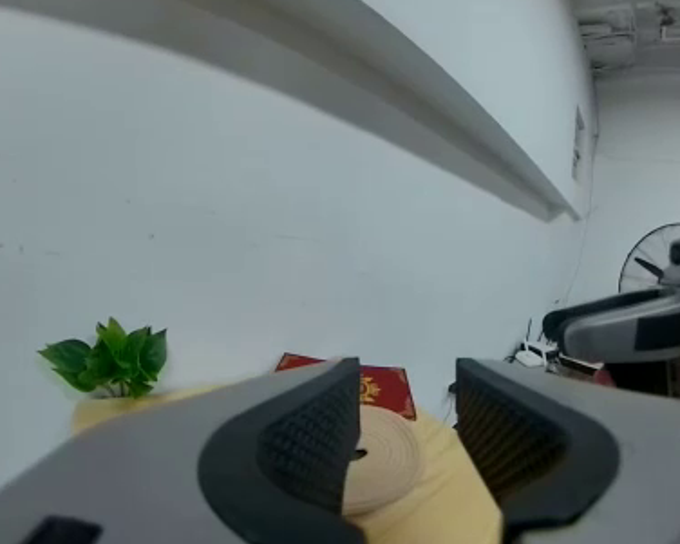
(1) Estimate the extra distance from the camera to the surface at (424, 375) compared with the surface at (288, 335). (Unit: cm) Number only.
Solution: 39.7
(2) Check the photo: how much farther is the surface at (358, 288) than the red box at (387, 391) (cm)? Number only.
Solution: 18.5
(3) Which of the disc and the surface at (205, 215) is at the greater distance from the camera?
Solution: surface at (205, 215)
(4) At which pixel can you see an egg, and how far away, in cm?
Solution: no egg visible
